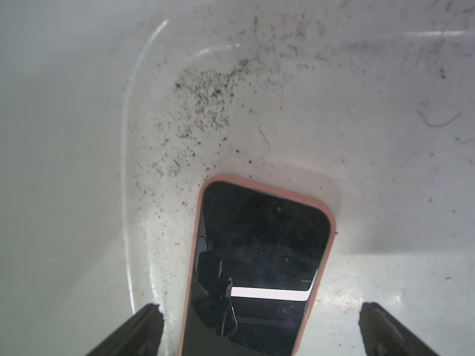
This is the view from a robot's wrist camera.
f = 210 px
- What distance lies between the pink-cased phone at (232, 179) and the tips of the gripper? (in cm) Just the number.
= 6.1
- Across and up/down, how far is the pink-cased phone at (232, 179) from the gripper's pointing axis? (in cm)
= 1.8 to the left, 3.8 up
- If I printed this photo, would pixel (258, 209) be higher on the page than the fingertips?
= yes
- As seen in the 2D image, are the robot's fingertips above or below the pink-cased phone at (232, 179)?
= below
